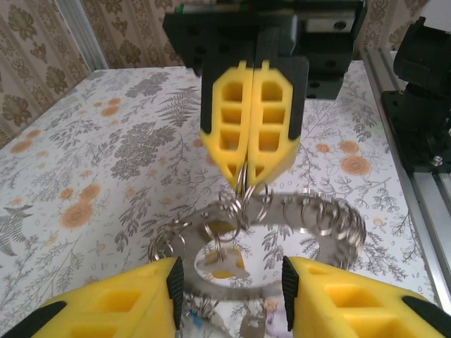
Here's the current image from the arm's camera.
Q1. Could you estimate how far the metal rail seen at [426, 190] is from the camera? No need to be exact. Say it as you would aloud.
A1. three hundred forty-three millimetres

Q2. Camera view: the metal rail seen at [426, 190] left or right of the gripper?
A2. right

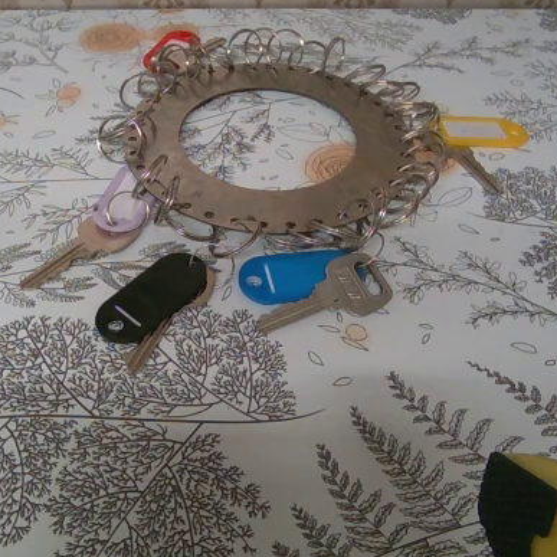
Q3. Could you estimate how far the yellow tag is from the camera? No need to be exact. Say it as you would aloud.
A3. two hundred eighty-two millimetres

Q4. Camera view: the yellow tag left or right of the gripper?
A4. right

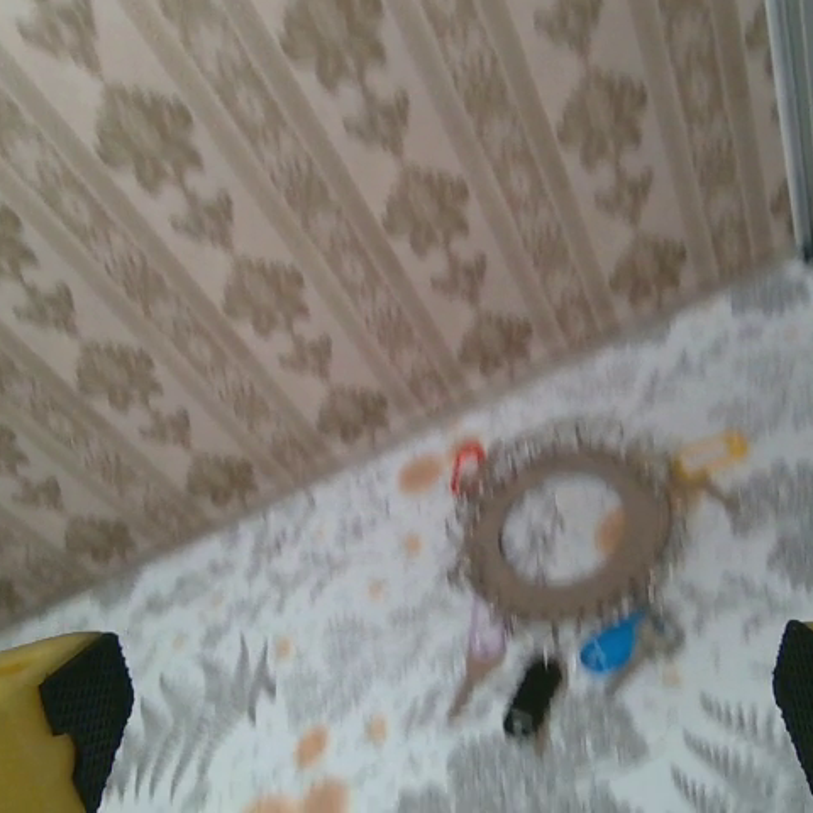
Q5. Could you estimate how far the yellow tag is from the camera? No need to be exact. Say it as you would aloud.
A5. four hundred twenty-eight millimetres

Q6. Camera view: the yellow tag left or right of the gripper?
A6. right

